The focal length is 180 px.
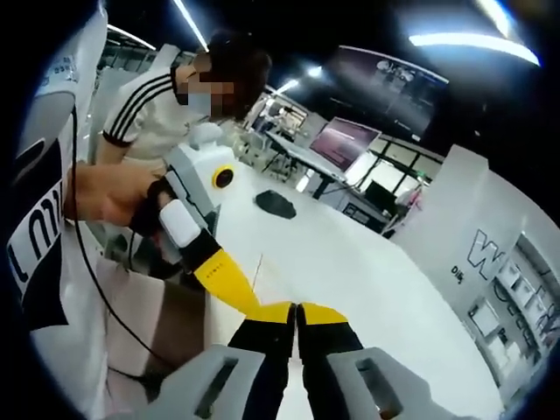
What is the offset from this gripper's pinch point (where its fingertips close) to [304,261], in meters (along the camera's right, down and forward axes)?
(0.013, 0.020, 0.184)

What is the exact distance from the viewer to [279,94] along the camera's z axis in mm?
4519

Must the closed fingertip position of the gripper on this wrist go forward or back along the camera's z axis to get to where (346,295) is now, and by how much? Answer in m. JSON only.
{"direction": "forward", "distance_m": 0.159}

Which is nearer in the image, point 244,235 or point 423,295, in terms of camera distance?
point 244,235

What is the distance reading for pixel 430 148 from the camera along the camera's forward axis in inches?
113.26

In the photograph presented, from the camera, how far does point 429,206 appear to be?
228.9 cm

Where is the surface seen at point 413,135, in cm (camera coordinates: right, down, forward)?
(44.3, -29.7, 51.1)

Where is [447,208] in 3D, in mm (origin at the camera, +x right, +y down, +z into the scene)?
(2368, -132, 2041)

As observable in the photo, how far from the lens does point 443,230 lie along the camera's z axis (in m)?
2.05

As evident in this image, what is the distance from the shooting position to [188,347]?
0.623 ft

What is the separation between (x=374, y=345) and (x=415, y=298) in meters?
0.39

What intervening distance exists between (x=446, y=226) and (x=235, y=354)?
304.7 centimetres

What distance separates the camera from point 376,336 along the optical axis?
0.742ft

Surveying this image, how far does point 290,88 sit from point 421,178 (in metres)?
4.21

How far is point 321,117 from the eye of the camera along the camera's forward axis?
479.9cm

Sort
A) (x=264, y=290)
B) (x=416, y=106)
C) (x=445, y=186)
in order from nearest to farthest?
(x=264, y=290) → (x=416, y=106) → (x=445, y=186)

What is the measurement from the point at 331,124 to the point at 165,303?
3.179ft

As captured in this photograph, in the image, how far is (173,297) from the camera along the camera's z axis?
0.829 feet

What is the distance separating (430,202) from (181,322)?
315.7 centimetres

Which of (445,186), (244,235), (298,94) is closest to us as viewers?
(244,235)

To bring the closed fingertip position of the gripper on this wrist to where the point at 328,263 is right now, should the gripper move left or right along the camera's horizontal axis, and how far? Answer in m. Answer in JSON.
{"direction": "right", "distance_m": 0.063}

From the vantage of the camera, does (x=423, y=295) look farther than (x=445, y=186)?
No

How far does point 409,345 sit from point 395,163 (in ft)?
14.45

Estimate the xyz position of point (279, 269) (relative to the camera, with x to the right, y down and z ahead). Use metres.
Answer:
(-0.016, 0.073, 0.255)

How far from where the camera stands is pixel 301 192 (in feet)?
2.34

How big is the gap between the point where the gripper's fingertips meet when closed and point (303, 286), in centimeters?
12.9

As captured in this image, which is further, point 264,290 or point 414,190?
point 414,190
